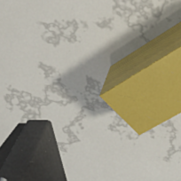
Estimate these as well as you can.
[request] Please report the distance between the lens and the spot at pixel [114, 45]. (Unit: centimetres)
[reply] Its depth is about 33.2 centimetres.
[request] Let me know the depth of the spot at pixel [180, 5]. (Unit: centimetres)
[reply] 29.4 centimetres or so.
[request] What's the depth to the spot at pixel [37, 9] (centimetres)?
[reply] It's 32.9 centimetres away.
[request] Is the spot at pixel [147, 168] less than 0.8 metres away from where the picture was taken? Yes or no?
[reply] yes
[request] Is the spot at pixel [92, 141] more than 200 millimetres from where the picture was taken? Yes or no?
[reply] yes
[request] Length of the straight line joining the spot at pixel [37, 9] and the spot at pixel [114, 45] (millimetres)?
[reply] ~69 millimetres
